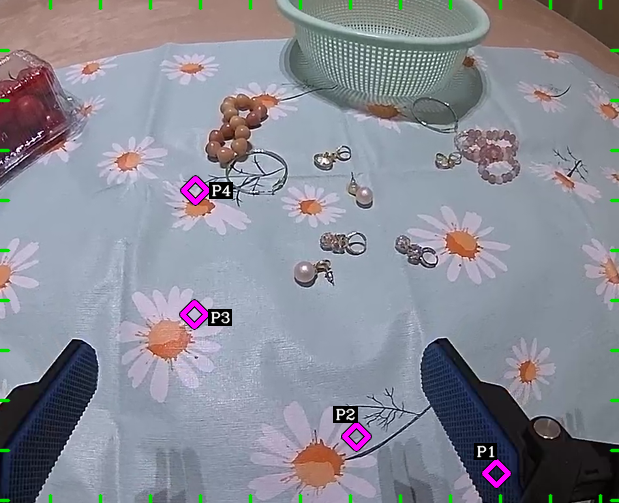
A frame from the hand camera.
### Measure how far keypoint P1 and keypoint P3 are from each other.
0.172 m.

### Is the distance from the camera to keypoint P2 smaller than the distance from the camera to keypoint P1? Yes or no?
No.

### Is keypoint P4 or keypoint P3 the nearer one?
Keypoint P3.

